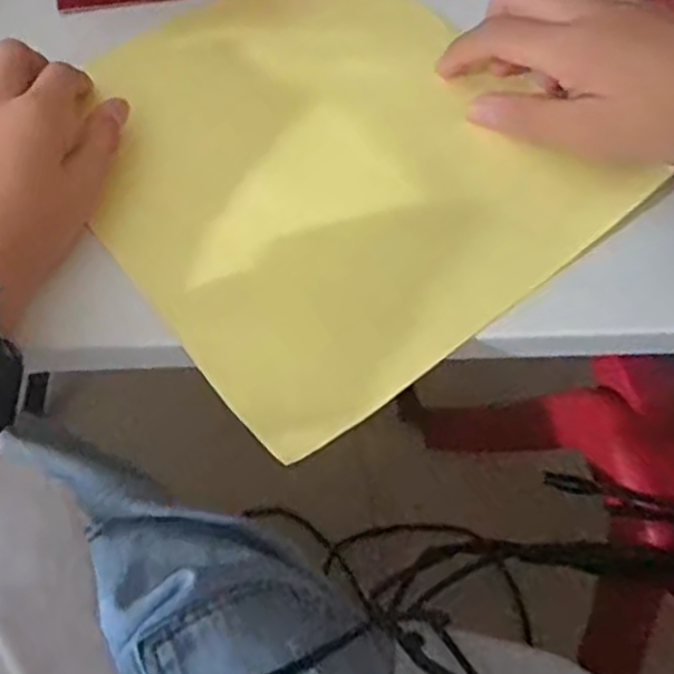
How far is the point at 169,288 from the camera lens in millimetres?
304

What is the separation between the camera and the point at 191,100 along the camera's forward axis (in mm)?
349

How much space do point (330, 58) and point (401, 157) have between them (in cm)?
7.0

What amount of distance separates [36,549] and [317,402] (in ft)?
0.353

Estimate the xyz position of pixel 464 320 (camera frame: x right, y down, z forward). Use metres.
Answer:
(0.045, -0.009, 0.307)

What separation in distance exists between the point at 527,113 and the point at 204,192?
5.66 inches

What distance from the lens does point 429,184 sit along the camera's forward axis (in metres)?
0.338

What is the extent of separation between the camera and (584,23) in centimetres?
32.4

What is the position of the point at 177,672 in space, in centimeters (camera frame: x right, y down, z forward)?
(-8.2, 16.2, 39.9)

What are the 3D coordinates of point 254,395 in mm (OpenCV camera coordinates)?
(-32, 20, 283)

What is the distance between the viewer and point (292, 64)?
1.201 feet

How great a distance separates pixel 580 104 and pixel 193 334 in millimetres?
185

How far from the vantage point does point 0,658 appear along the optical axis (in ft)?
0.734

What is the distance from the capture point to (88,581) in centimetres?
28.5

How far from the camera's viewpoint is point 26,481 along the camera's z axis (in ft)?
0.832

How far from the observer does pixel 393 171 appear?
34.2 cm

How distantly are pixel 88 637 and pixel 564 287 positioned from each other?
0.258 m

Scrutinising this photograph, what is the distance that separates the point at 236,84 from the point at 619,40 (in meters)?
0.165
